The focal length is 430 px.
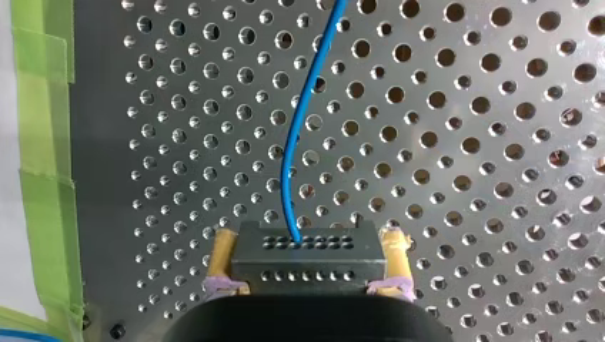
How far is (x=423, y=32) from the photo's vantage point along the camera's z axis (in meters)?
0.199

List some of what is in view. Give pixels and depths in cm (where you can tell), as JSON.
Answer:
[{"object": "dark connector", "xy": [307, 252], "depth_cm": 10.4}, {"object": "cable", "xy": [290, 143]}]

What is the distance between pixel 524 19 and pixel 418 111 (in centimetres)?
5.8

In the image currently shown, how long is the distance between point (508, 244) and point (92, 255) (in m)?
0.263

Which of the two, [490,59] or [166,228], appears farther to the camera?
[166,228]

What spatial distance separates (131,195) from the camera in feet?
0.890

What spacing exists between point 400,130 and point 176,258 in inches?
6.44

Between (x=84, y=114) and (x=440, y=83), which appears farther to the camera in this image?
(x=84, y=114)

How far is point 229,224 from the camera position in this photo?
0.261 metres

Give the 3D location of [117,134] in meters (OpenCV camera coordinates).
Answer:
(-0.112, -0.029, 0.259)

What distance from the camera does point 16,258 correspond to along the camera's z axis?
31.3cm

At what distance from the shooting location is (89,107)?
25.8 centimetres

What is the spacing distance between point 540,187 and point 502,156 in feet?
0.077

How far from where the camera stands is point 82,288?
0.309 m

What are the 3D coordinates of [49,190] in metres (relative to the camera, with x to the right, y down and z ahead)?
(-0.169, 0.005, 0.286)

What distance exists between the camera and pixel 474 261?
229mm

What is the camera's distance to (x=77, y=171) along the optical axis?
27.6 cm
